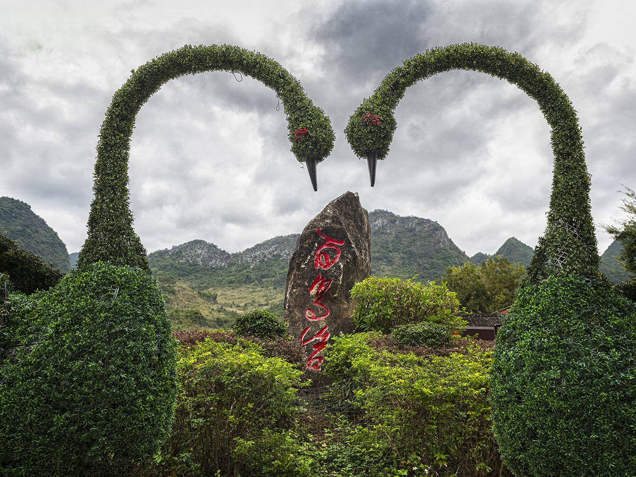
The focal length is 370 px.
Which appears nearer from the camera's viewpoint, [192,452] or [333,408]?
[192,452]

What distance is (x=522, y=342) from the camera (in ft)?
9.93

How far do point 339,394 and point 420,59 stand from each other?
18.8 feet

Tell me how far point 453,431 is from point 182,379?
3108mm

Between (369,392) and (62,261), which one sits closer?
(369,392)

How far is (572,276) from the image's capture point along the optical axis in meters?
3.19

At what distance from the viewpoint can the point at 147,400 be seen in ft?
9.70

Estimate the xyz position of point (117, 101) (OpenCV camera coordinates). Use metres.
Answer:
(-2.29, -1.56, 4.19)

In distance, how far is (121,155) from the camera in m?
4.00

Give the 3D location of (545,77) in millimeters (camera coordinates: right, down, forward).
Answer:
(2533, -1784, 4076)

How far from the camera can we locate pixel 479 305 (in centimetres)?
2371

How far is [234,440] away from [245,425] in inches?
7.1

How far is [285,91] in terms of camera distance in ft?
14.7

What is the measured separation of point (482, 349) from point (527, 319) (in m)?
3.45

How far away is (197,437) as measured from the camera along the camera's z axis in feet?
13.6

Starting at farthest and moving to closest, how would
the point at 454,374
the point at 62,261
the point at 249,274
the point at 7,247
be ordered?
the point at 249,274 → the point at 62,261 → the point at 454,374 → the point at 7,247

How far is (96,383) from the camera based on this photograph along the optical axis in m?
2.76

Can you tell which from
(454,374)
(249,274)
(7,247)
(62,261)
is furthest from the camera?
(249,274)

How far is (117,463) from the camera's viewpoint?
9.53 ft

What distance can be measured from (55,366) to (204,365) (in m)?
1.71

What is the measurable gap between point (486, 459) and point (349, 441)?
191 cm

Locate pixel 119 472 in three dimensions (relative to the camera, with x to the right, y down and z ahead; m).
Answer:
(-1.59, 1.88, 2.95)

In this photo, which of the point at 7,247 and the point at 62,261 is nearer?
the point at 7,247
